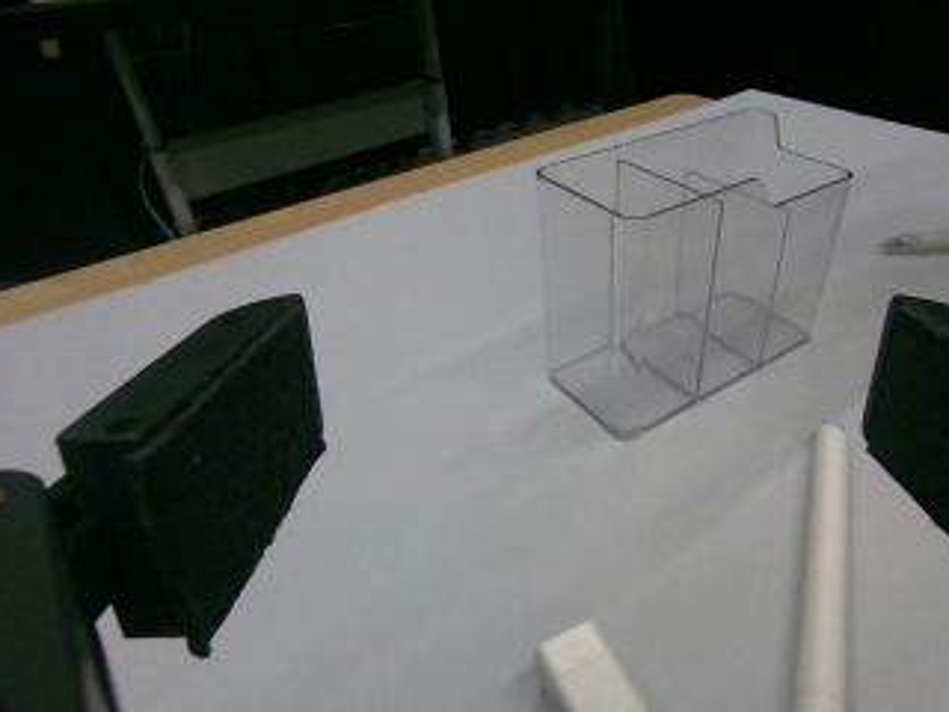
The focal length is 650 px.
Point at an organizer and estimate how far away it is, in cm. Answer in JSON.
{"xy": [689, 215], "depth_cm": 22.6}
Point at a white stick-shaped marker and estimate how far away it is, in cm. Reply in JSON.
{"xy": [822, 645], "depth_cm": 18.8}
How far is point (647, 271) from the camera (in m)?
0.231
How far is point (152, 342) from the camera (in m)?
0.352
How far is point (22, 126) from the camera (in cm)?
147.0
